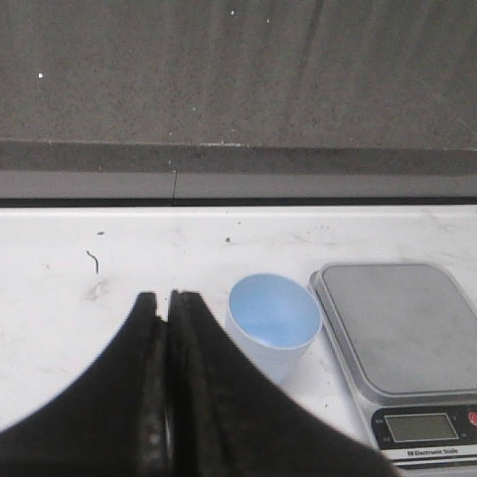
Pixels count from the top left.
[INFO] approach-axis distance from the gripper tips to the cup: 28.3 cm.
[INFO] distance, fingertips to the scale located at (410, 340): 39.0 cm.
[INFO] required lateral move for the cup: Right.
